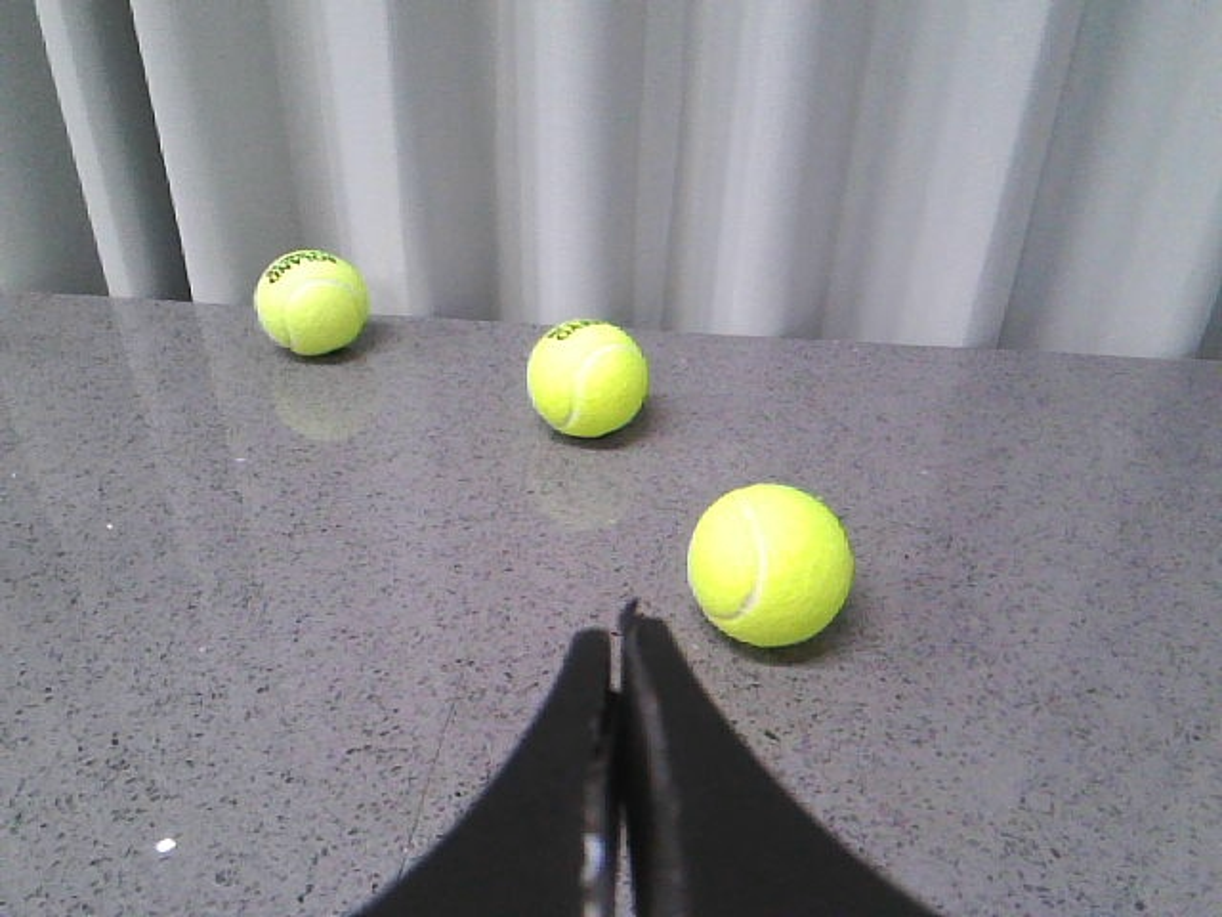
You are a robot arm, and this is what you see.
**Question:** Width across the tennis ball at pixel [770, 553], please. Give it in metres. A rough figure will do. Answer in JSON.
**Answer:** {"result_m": 0.07}

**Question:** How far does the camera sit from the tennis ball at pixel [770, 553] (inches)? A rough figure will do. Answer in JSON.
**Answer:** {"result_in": 14}

